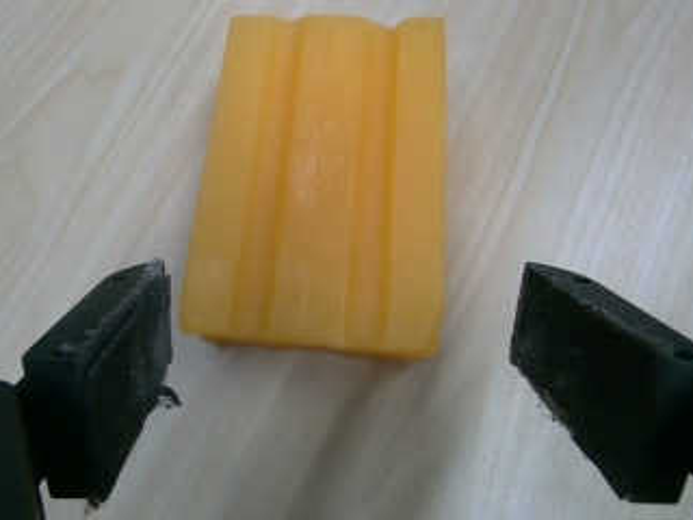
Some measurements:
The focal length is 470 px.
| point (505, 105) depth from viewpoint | 18.0 centimetres |
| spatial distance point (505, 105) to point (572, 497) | 13.2 centimetres |
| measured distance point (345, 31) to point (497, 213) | 7.9 centimetres |
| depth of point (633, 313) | 7.8 centimetres |
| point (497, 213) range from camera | 16.8 centimetres |
